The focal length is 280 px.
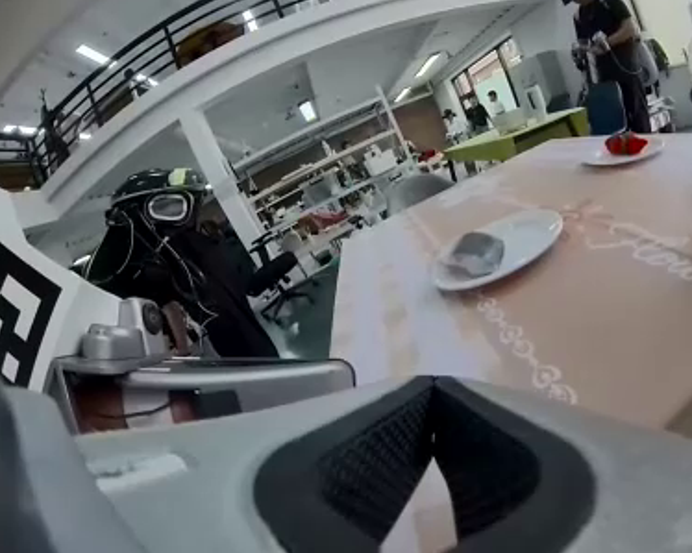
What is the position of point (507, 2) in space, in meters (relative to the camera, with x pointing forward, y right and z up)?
(2.286, 1.939, 3.779)

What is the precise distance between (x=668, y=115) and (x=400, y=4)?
3446 millimetres

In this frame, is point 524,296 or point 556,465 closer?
point 556,465

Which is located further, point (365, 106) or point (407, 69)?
point (407, 69)

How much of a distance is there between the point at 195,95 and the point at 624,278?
3763 mm

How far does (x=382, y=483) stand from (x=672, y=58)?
4728 mm

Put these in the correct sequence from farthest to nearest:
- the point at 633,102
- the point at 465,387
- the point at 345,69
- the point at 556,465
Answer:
the point at 345,69 → the point at 633,102 → the point at 465,387 → the point at 556,465

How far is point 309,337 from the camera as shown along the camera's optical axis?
230.6 centimetres

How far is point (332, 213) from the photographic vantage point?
374.3cm

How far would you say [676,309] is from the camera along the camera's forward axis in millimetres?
103

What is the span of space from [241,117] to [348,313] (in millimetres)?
4596

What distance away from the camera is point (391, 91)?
428.7cm

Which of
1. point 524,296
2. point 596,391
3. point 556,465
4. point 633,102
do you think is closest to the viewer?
point 556,465

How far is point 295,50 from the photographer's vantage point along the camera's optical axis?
8.441 ft

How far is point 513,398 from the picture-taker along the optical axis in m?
0.08

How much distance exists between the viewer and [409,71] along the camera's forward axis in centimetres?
399.8

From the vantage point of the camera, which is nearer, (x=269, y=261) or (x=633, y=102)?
(x=633, y=102)

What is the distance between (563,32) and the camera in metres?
2.33

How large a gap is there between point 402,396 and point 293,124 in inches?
199.29

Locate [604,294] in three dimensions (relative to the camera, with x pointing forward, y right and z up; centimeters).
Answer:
(15.7, 19.4, -2.2)

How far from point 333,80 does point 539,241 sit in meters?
4.58

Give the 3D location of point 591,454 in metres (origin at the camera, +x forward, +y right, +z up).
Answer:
(0.045, 0.053, -0.046)

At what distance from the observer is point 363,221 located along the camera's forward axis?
8.987 ft
